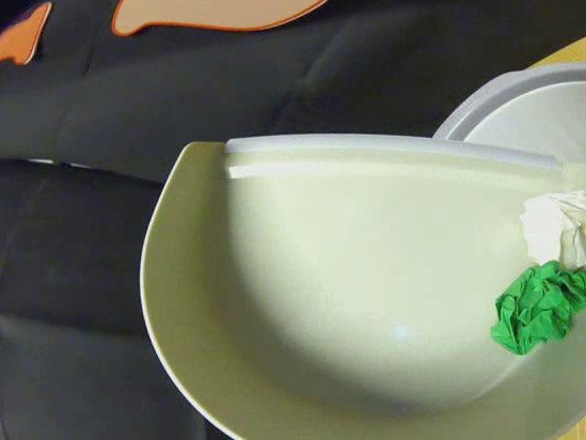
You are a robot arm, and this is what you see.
Input: depth of the surface at x=382, y=313
a) 38.5 cm
b) 14.0 cm
c) 23.2 cm
d) 63.9 cm
Output: b
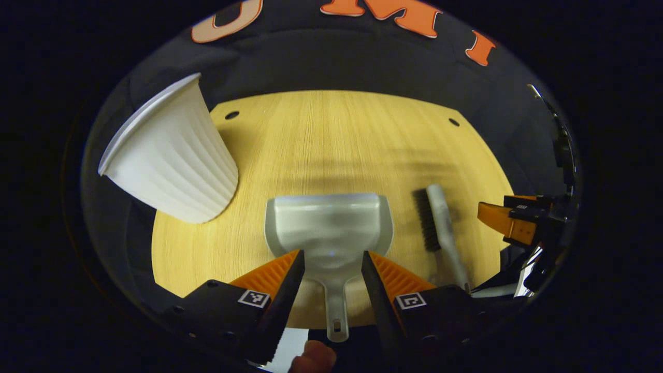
Input: depth of the surface at x=382, y=300
a) 10.6 cm
b) 22.2 cm
c) 7.4 cm
d) 15.4 cm
Output: c
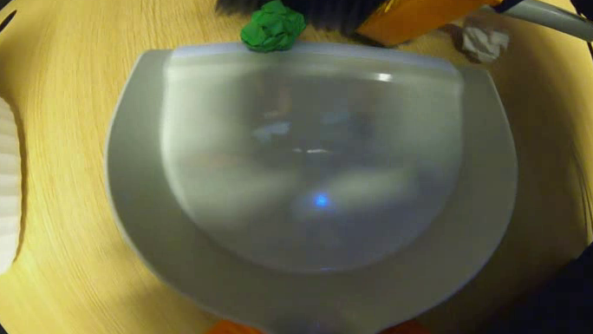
Input: depth of the dustpan at x=311, y=157
a) 16.7 cm
b) 11.5 cm
Output: a
